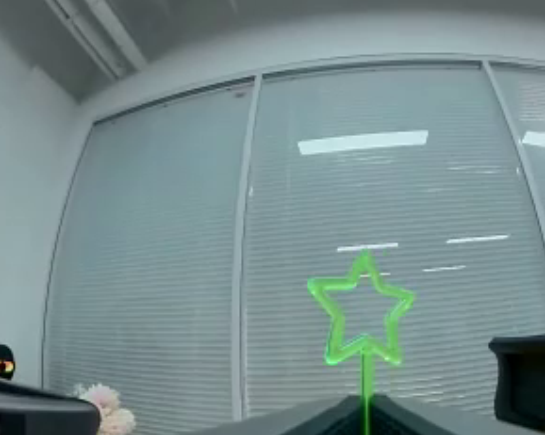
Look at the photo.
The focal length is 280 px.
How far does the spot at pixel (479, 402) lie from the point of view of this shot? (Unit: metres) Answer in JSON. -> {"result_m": 0.588}
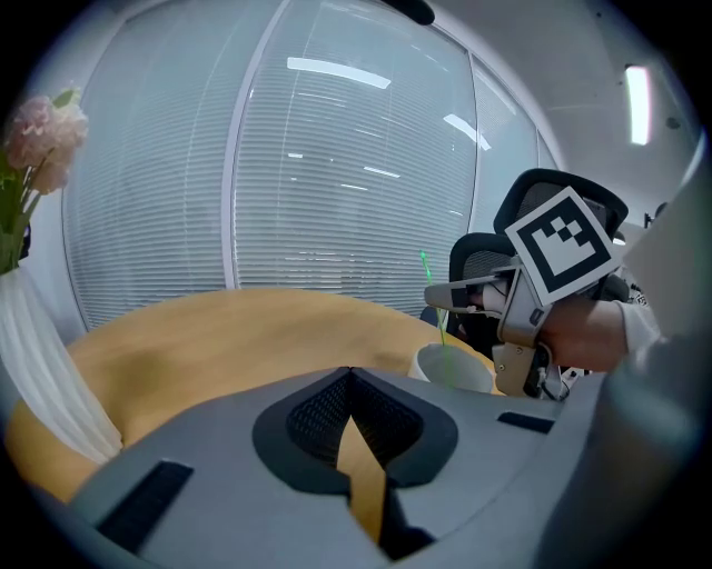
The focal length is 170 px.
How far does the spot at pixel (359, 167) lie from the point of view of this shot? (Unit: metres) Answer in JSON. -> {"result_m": 0.552}
